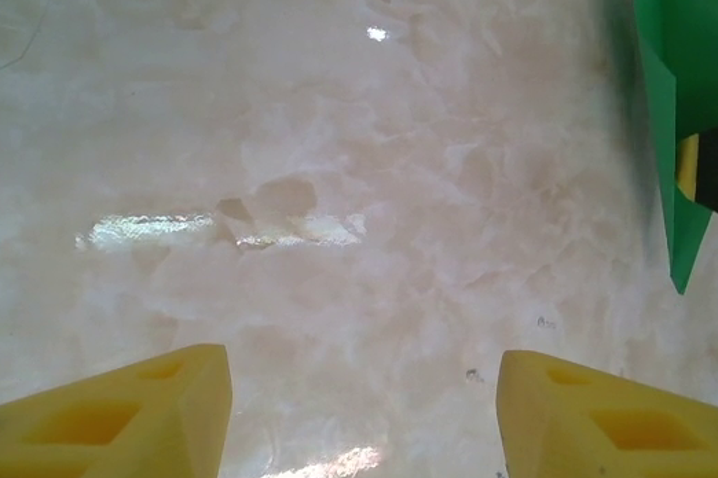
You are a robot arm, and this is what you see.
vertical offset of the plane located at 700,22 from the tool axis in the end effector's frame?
up: 0.8 inches

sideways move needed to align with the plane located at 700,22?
right: 7.2 inches

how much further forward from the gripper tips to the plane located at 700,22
9.1 inches

